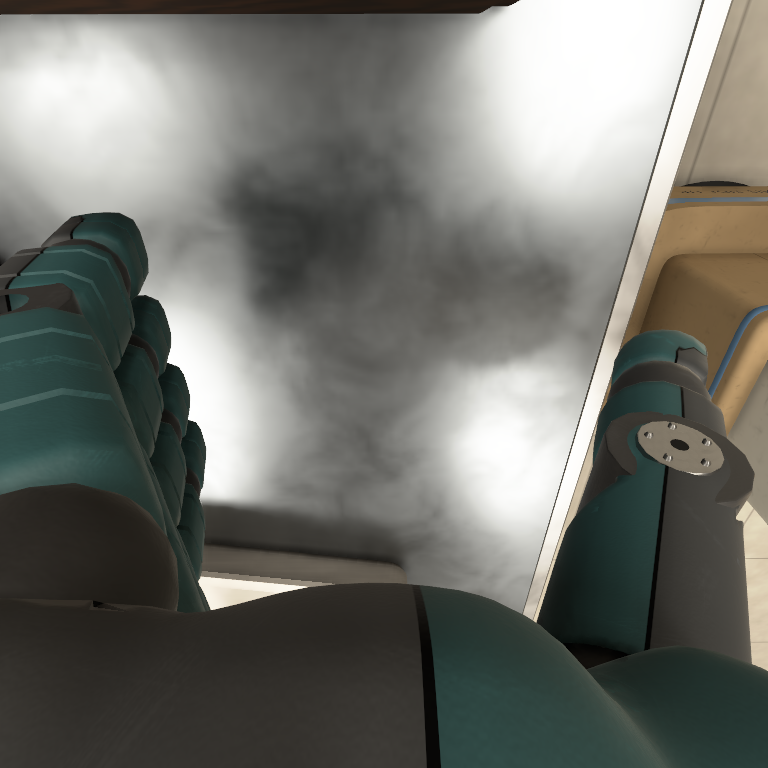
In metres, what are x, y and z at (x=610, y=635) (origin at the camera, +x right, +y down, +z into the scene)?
(0.037, 0.041, 0.075)

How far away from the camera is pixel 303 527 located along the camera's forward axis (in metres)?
0.325

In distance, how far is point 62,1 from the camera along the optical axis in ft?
0.448

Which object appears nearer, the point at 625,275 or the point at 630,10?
the point at 630,10

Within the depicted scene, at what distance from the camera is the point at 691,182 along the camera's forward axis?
0.996 meters

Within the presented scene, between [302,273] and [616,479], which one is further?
[302,273]

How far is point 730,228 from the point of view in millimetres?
856

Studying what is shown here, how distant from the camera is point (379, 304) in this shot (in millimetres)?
231

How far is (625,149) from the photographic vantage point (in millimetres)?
193

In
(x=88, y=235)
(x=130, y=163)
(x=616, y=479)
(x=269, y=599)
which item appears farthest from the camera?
(x=130, y=163)

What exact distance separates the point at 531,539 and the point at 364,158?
0.274 metres

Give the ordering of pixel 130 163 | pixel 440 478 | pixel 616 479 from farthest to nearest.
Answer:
1. pixel 440 478
2. pixel 130 163
3. pixel 616 479

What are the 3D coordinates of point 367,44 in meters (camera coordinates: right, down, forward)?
(-0.006, -0.127, 0.173)

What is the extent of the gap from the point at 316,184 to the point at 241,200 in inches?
1.34

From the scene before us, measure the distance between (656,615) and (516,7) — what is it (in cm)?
19.6

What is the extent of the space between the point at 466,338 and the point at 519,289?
36mm

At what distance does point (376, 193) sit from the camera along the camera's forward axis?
0.202 m

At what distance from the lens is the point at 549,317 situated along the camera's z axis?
236mm

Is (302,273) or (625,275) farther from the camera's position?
(625,275)

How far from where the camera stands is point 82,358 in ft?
0.237

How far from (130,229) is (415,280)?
124 millimetres

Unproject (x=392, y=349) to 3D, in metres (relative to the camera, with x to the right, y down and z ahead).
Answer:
(0.004, -0.018, 0.246)

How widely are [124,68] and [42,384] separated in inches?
6.83
